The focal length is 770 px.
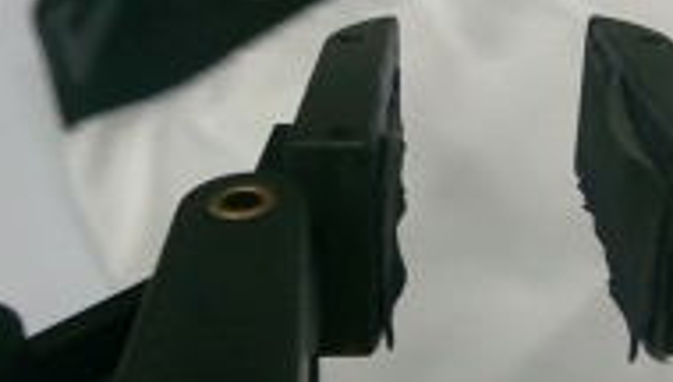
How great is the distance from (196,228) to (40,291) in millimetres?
125

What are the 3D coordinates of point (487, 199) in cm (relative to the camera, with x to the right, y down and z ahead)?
(3.4, 0.2, 17.2)

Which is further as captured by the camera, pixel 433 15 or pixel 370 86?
pixel 433 15

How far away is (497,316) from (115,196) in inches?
3.75

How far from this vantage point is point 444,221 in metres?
0.172

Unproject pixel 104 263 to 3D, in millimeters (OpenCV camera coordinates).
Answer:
(-52, 16, 186)

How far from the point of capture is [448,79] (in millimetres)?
188

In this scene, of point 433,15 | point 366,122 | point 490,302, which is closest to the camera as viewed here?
point 366,122

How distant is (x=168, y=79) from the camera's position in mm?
201

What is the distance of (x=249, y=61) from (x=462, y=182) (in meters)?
0.066

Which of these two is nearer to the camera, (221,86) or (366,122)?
(366,122)

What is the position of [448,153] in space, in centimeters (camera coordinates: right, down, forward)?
(2.6, -0.9, 17.9)

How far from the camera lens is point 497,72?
0.186 meters

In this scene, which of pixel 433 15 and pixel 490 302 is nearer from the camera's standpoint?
pixel 490 302

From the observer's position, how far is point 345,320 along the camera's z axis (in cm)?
8.3

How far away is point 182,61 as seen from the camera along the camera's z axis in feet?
0.651

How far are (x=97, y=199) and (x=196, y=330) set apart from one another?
0.139m

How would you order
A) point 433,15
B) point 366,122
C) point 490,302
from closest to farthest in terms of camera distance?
point 366,122, point 490,302, point 433,15

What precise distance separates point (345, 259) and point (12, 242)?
0.136 metres

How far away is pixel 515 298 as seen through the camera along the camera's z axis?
16.1cm

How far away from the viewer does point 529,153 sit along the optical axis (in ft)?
0.573

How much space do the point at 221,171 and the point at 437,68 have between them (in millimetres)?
58

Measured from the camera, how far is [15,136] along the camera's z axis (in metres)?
0.207
